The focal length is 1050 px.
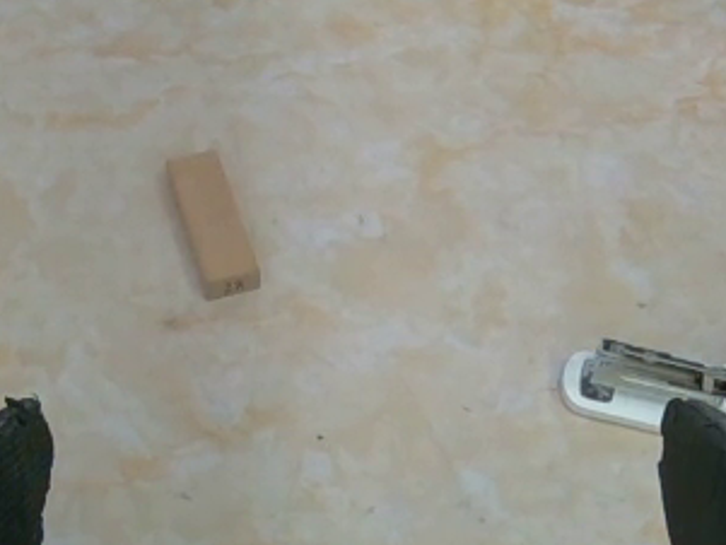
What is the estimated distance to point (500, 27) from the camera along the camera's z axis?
0.594m

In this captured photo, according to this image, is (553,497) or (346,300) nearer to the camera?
(553,497)

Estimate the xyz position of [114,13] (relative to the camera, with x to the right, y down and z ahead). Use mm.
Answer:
(-138, -144, 580)

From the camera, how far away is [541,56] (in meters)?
0.581

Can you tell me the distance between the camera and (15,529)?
130mm

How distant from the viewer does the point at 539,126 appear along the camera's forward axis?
0.550m

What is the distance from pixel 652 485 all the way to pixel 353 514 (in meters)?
0.125

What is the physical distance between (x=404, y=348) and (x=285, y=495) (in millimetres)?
87

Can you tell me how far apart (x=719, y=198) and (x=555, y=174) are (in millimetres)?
83

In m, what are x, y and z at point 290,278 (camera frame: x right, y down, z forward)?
(-0.033, 0.003, 0.481)

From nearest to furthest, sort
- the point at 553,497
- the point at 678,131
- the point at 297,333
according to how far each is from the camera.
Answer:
the point at 553,497 < the point at 297,333 < the point at 678,131

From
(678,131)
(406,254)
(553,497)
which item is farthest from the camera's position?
(678,131)

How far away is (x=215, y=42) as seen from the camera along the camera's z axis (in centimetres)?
57.1

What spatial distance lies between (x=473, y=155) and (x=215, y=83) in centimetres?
14.1

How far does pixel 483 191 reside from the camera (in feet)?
1.705

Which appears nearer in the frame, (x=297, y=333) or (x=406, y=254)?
(x=297, y=333)

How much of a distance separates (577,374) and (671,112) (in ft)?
0.608

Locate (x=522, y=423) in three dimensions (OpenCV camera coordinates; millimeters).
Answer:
(68, 64, 445)

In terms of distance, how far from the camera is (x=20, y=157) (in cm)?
51.3

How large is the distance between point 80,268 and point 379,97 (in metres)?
0.182

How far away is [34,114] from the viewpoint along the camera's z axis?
0.531m

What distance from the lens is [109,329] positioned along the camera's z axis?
45.9 cm

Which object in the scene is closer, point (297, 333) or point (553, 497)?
point (553, 497)
